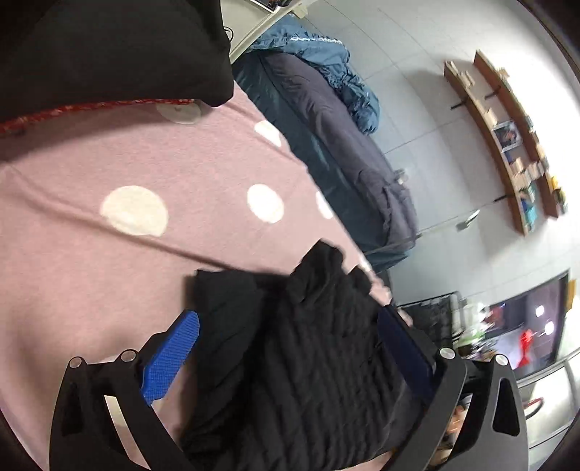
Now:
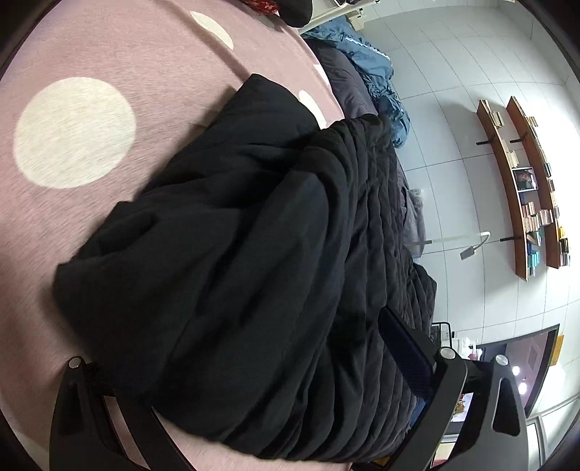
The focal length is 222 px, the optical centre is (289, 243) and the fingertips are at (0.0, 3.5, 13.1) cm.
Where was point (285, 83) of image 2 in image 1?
[232, 200]
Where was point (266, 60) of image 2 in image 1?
[203, 189]
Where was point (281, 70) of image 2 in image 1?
[222, 185]
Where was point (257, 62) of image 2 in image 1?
[195, 205]
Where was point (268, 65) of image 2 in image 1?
[207, 194]
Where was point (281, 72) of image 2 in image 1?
[224, 187]
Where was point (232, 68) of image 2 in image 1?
[177, 253]
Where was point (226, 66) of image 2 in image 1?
[171, 254]
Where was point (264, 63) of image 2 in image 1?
[202, 196]
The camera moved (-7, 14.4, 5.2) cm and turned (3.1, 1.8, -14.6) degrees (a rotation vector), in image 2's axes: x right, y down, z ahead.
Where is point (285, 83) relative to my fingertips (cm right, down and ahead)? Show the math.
In image 1: (232, 200)
Lens distortion: too large to triangulate
Depth ≈ 22.2 cm
Right of the camera ≈ -0.5 cm
Down from the camera ≈ -19.9 cm
From the fingertips = (right, down, depth) − fingertips = (-0.5, -19.9, 22.2) − (0.0, 3.5, 13.1) = (-0.5, -23.4, 9.1) cm
Between the fingers? no
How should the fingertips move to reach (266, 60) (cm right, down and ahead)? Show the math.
In image 1: (203, 189)
Lens distortion: too large to triangulate
Depth ≈ 19.3 cm
Right of the camera ≈ -2.8 cm
Down from the camera ≈ -21.4 cm
From the fingertips = (right, down, depth) − fingertips = (-2.8, -21.4, 19.3) − (0.0, 3.5, 13.1) = (-2.8, -24.9, 6.2) cm
Between the fingers? no
